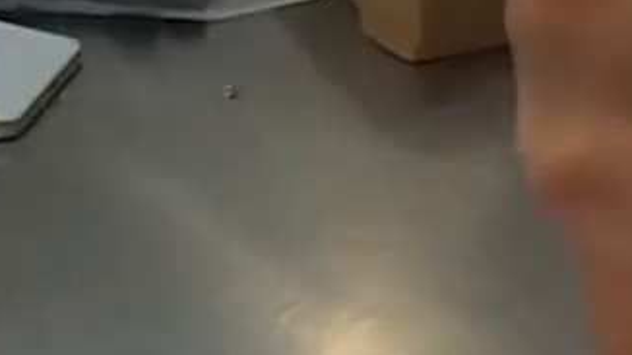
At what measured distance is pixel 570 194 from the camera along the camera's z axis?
136 millimetres

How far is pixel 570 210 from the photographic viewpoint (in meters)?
0.14

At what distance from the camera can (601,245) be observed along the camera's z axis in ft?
0.44

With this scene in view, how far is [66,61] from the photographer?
42.9cm

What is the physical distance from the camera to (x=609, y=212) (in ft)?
0.44

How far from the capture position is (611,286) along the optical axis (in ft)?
0.44

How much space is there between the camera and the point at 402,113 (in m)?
0.50

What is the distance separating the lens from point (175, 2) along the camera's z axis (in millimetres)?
455
